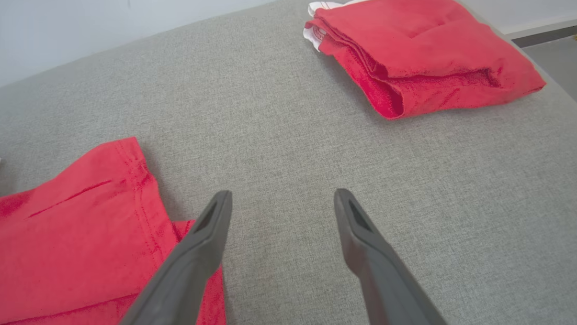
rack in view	No.
folded red cloth position in the image	(427,40)
straight-line distance the spot at (107,186) to the spot at (288,224) (centimeters)	14
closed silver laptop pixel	Not in the image.
